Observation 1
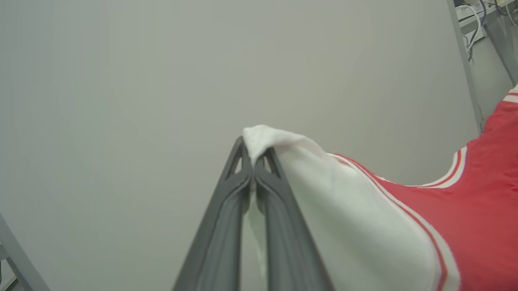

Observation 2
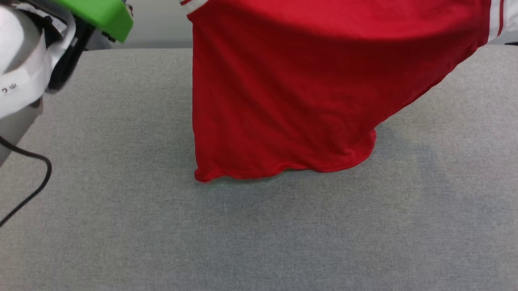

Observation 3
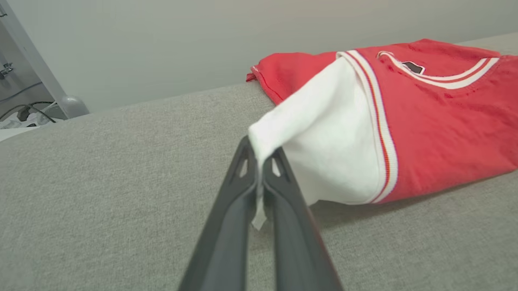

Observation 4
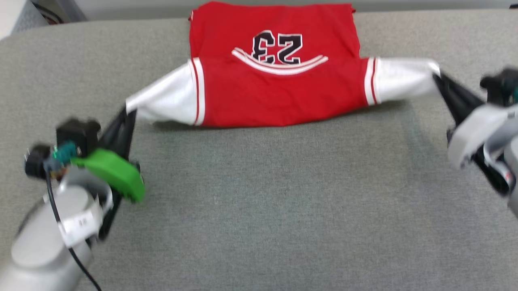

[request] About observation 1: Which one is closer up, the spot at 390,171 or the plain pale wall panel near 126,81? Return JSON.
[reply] {"estimate": "plain pale wall panel near 126,81"}
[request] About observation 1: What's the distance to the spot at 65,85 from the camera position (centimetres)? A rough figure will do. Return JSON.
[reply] {"estimate_cm": 41}
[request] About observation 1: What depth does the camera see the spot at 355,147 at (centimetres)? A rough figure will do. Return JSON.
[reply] {"estimate_cm": 59}
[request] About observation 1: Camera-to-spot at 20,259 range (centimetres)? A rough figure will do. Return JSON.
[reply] {"estimate_cm": 43}
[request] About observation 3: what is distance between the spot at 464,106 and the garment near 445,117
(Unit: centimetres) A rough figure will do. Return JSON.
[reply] {"estimate_cm": 3}
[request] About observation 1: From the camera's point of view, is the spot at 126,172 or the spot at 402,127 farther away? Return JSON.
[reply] {"estimate": "spot at 402,127"}
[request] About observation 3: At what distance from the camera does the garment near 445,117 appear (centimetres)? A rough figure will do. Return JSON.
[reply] {"estimate_cm": 23}
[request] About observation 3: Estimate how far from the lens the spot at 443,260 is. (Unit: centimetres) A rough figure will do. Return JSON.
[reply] {"estimate_cm": 17}
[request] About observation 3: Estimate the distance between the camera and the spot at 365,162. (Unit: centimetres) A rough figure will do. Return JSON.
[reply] {"estimate_cm": 16}
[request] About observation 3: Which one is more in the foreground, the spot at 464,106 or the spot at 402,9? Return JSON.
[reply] {"estimate": "spot at 464,106"}
